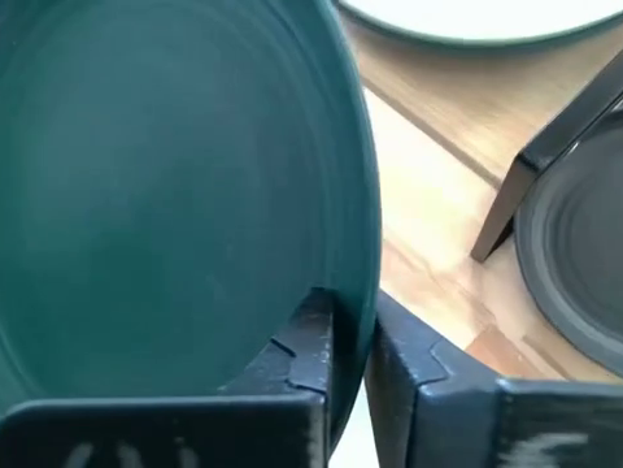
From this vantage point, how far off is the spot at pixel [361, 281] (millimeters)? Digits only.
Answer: 92
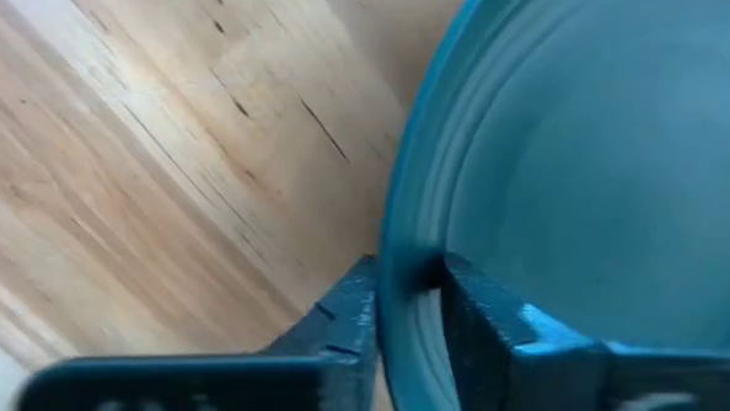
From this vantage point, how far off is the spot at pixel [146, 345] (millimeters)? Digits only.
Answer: 110
